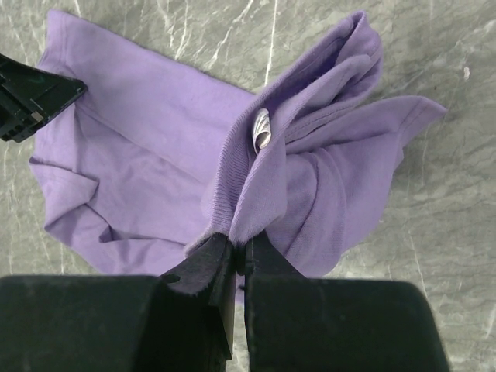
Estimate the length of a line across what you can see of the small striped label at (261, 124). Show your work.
Physical span ≈ 1.9 cm
Opposite edges: (261, 108), (261, 149)
Apparent span = 149 - 108 = 41 px
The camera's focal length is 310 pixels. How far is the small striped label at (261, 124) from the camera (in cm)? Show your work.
Depth = focal length * physical span / apparent span = 310 * 1.9 / 41 = 14.4 cm
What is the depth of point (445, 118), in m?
0.23
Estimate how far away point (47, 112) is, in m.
0.32
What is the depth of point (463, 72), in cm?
21.8
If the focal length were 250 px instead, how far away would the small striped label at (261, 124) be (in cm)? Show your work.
Depth = focal length * physical span / apparent span = 250 * 1.9 / 41 = 11.6 cm
